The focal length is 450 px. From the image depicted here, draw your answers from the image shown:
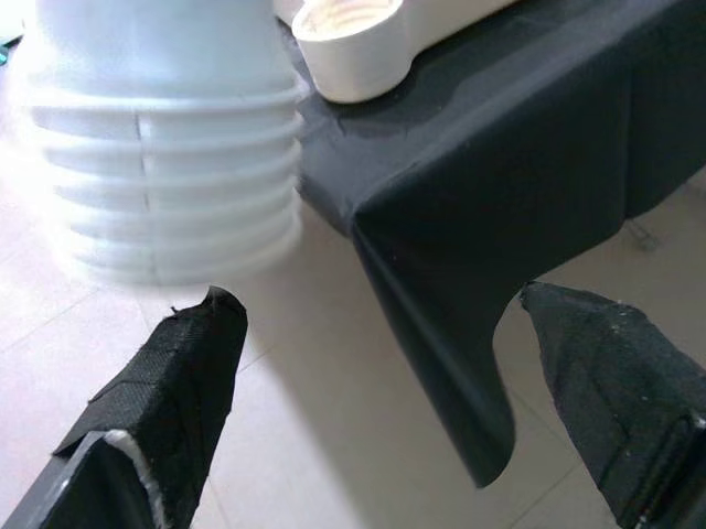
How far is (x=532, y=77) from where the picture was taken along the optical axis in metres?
0.21

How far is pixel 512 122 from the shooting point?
0.20m

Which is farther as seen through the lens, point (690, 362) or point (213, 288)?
point (213, 288)

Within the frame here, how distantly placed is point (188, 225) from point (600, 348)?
0.250 ft

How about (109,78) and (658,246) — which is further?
(658,246)

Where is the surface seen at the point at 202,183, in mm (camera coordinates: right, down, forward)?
(-28, -15, 82)

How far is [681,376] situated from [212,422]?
0.07 m

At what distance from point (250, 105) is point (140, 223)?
2.9 centimetres

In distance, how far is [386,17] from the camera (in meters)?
0.22

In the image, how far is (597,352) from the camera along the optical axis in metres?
0.08

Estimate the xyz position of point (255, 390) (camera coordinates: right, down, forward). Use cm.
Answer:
(-21.8, 27.0, 94.4)

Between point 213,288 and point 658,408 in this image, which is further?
point 213,288

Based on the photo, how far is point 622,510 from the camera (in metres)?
0.07

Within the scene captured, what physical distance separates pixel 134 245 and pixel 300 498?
809mm

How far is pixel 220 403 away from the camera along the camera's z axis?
0.08 m

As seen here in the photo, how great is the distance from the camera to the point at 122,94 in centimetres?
7.8

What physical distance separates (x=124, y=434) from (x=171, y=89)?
57 millimetres

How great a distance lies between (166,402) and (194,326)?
0.02 m

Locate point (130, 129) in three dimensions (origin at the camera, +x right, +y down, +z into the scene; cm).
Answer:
(-3.9, -2.3, 7.7)

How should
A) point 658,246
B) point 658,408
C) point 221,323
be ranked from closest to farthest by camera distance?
point 658,408 < point 221,323 < point 658,246

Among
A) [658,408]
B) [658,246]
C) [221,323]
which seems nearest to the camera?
[658,408]

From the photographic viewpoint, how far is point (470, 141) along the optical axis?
190mm

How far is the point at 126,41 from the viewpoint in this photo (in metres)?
0.08
